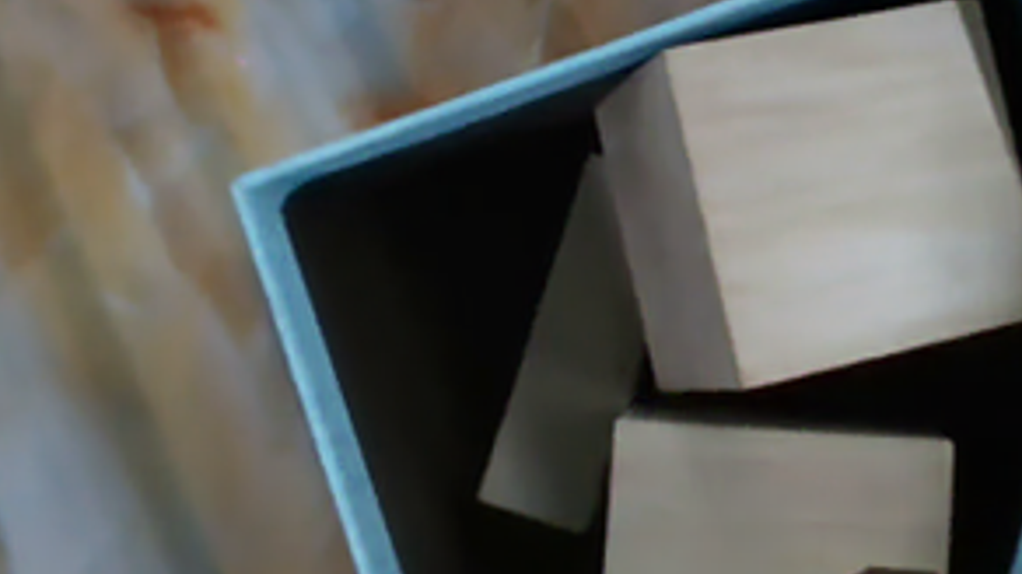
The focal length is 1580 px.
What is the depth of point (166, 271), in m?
0.346
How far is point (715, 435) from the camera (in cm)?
28.2
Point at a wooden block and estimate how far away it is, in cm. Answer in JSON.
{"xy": [817, 187], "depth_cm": 27.2}
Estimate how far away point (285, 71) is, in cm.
34.7
